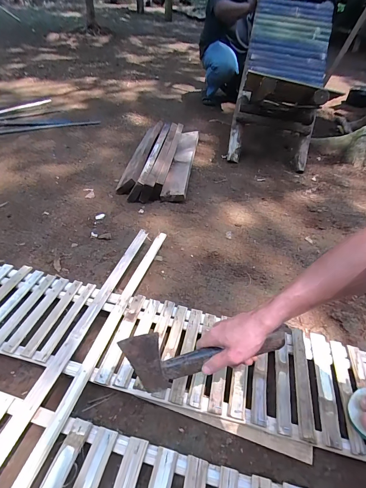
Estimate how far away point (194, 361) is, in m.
0.439
